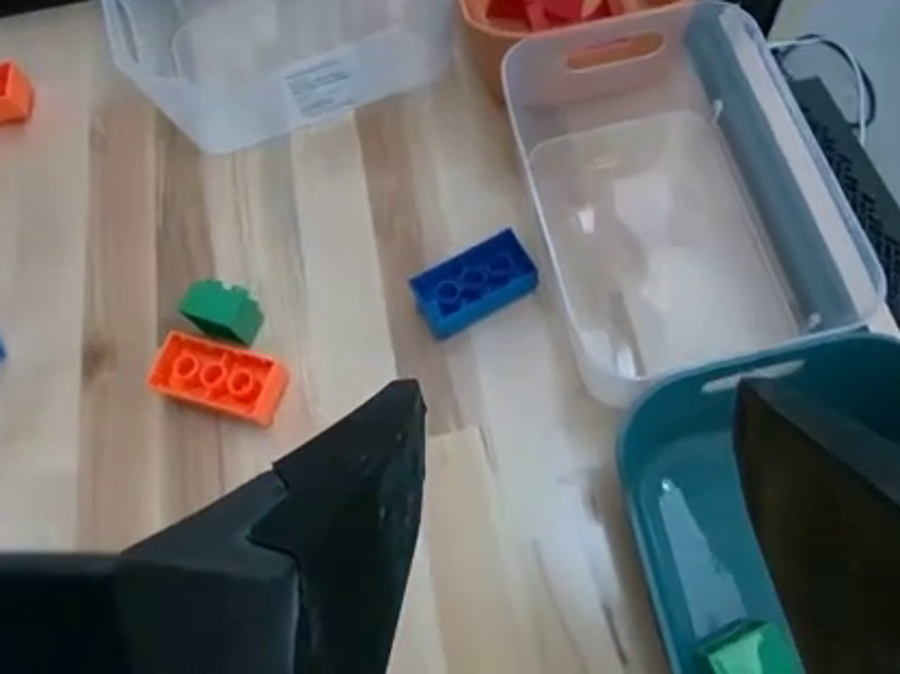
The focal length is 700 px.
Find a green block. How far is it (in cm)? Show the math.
Location: (219, 307)
Opposite edges: (181, 300), (262, 322)
Size in the image = √((262 − 181)² + (322 − 300)²) = 84 px
True size ≈ 4.4 cm
Distance from the camera = focal length × true size ÷ size in the image = 700 × 4.4 ÷ 84 = 36.7 cm
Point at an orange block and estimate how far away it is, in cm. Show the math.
Location: (223, 376)
Opposite edges: (158, 358), (282, 396)
Size in the image = √((282 − 158)² + (396 − 358)²) = 130 px
True size ≈ 7.2 cm
Distance from the camera = focal length × true size ÷ size in the image = 700 × 7.2 ÷ 130 = 38.8 cm
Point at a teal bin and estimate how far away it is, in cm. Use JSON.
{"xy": [870, 376], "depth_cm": 31.8}
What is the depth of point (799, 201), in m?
0.394
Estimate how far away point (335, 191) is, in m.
0.436
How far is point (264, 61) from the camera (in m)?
0.479
